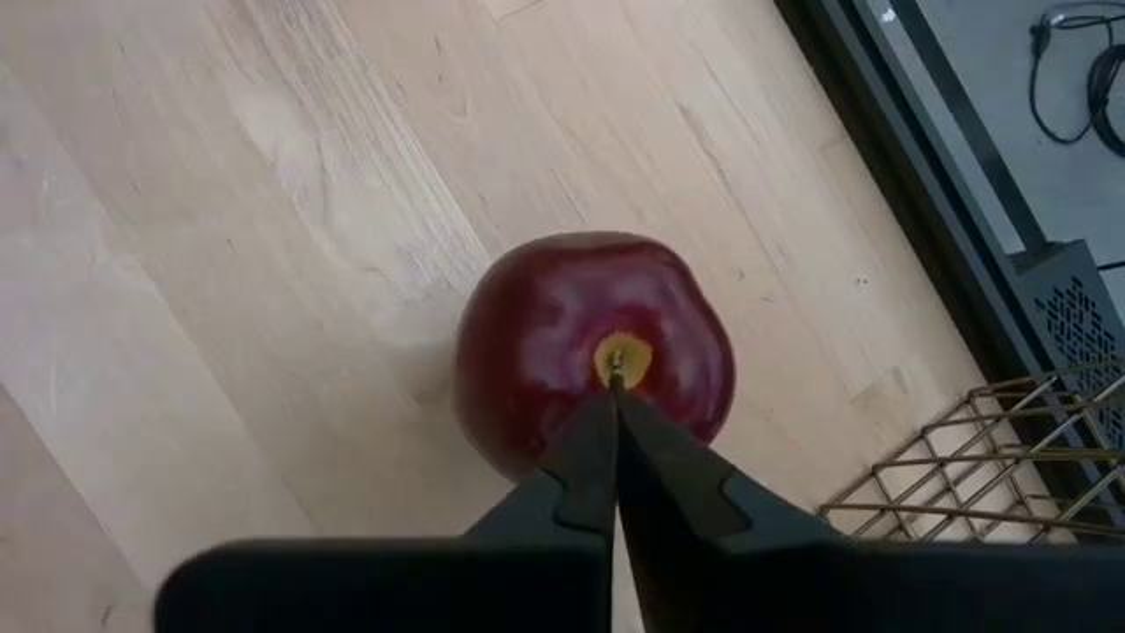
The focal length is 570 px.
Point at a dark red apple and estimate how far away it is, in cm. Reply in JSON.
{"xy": [587, 299], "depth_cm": 12.1}
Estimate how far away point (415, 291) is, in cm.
19.2
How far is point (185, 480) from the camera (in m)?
0.171
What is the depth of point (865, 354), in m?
0.232
